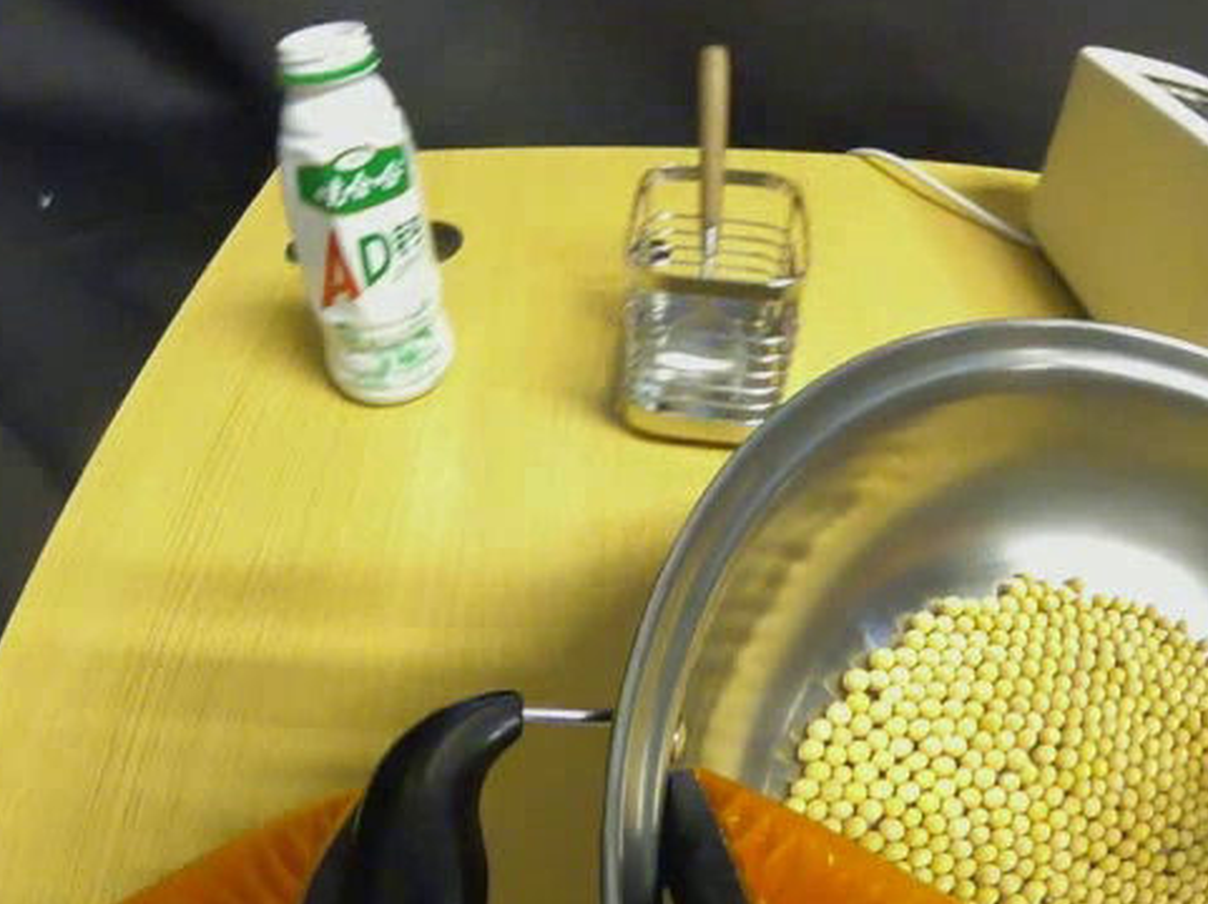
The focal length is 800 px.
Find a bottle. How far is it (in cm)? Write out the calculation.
Location: (362, 219)
Endpoints: (288, 229), (424, 201)
Apparent size = √((424 - 288)² + (229 - 201)²) = 139 px
Real size ≈ 6.0 cm
Depth = focal length × real size / apparent size = 800 × 6.0 / 139 = 34.5 cm
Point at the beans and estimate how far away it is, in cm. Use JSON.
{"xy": [1056, 772], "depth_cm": 16.3}
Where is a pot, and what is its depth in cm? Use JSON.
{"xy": [1056, 606], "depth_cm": 20.2}
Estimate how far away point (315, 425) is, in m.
0.386
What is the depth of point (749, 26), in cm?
56.7
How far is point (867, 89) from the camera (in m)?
0.600
